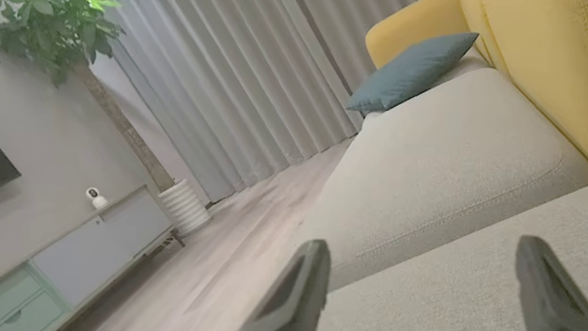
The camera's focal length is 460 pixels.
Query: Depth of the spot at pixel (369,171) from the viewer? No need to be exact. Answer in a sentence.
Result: By my estimate, the spot at pixel (369,171) is 98 cm from the camera.
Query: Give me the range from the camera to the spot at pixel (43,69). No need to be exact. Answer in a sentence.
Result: The camera sees the spot at pixel (43,69) at a depth of 365 cm.
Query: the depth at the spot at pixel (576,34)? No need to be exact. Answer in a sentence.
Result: The spot at pixel (576,34) lies at roughly 50 cm from the camera.
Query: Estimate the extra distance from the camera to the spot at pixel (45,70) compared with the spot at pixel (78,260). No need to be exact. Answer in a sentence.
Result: In this image, the spot at pixel (45,70) is behind the spot at pixel (78,260) by roughly 94 cm.
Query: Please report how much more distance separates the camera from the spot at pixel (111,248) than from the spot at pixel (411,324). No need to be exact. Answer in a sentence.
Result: The depth of the spot at pixel (111,248) exceeds that of the spot at pixel (411,324) by 258 cm.
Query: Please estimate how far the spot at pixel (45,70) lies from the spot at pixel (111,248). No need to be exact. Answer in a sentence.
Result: The vector from the spot at pixel (45,70) to the spot at pixel (111,248) has a length of 146 cm.
